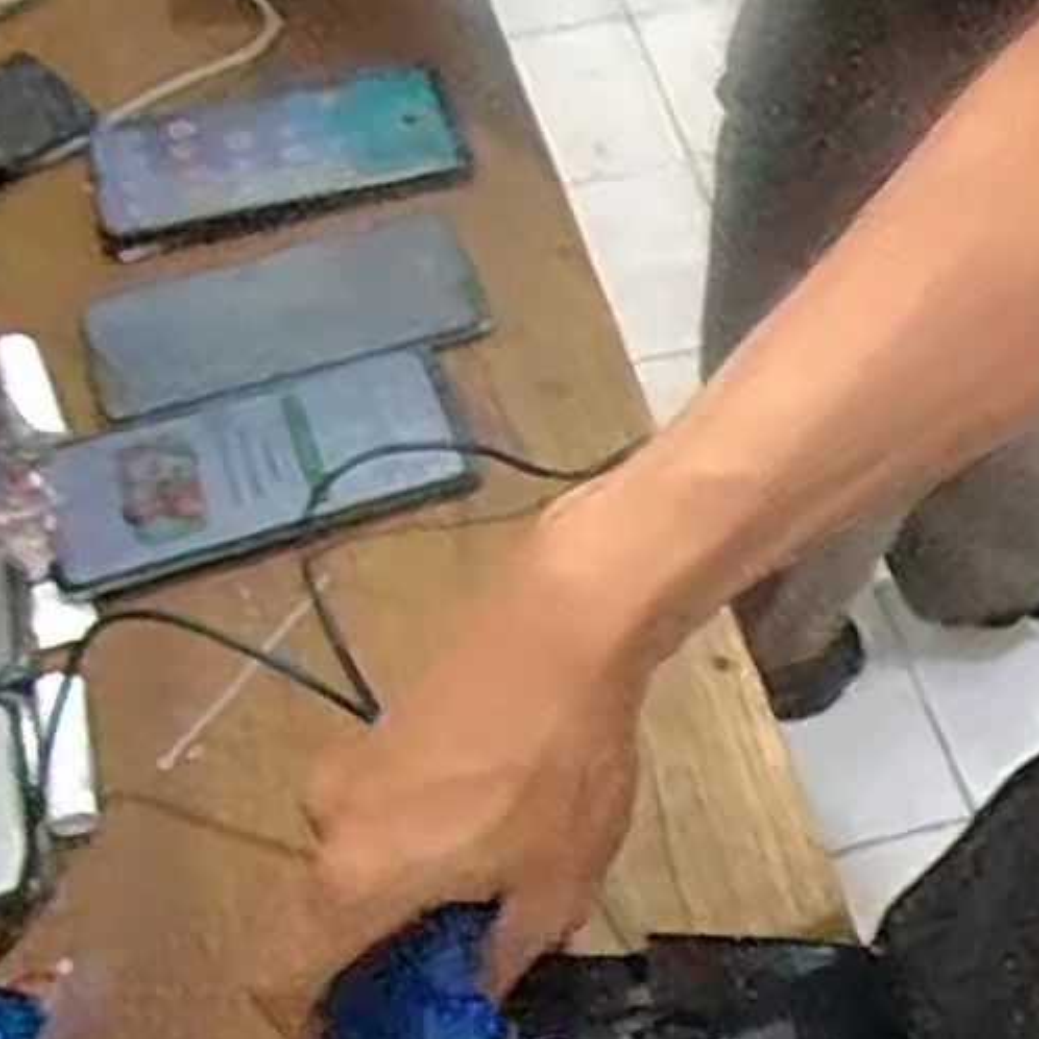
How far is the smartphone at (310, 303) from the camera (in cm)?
68.3
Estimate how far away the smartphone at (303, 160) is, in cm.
74.5
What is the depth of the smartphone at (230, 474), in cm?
62.2
